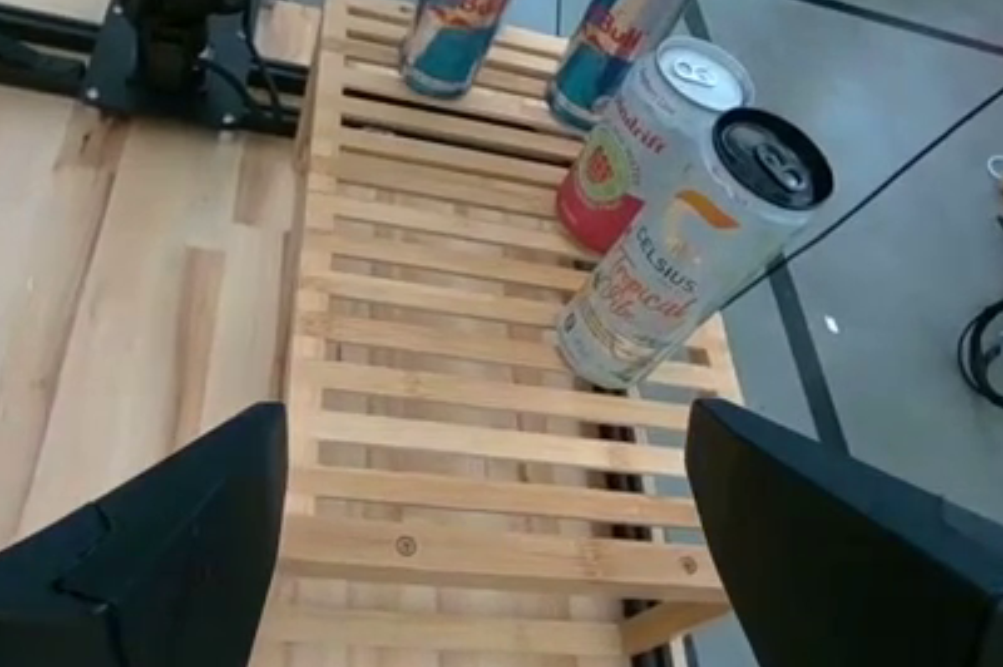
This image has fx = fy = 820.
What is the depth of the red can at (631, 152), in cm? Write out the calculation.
Real size ≈ 12.7 cm
Edge pixels: (565, 228), (720, 50)
Size in the image = √((720 - 565)² + (228 - 50)²) = 236 px
Distance = focal length · real size / size in the image = 820 · 12.7 / 236 = 44.1 cm
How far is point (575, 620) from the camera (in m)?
0.53
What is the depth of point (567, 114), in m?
0.54
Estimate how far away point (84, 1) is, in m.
0.73
